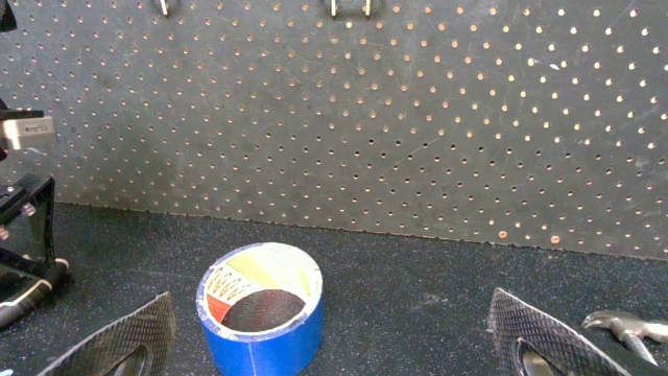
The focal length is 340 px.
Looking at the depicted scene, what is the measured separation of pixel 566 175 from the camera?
1.046 feet

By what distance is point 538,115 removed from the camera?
30.0 cm

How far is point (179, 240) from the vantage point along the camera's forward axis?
361 millimetres

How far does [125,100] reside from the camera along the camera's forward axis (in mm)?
352

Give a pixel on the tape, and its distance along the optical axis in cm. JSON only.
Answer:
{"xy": [261, 307], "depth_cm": 28.5}

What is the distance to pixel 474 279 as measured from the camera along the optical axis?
1.036 ft

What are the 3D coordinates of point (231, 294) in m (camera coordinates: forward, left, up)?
(0.275, 0.081, -0.083)

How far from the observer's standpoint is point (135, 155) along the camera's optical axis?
0.38 meters

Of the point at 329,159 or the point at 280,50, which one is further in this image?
the point at 329,159

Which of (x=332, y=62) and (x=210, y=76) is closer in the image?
(x=332, y=62)

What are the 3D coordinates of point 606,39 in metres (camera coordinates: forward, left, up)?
(0.271, -0.219, 0.121)

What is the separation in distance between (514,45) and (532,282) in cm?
21.0

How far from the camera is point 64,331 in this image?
0.26 meters

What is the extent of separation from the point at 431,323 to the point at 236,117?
10.26 inches

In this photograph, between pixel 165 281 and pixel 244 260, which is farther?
pixel 165 281

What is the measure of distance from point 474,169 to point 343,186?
129 millimetres

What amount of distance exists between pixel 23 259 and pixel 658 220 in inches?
21.13

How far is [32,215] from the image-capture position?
24.3 cm
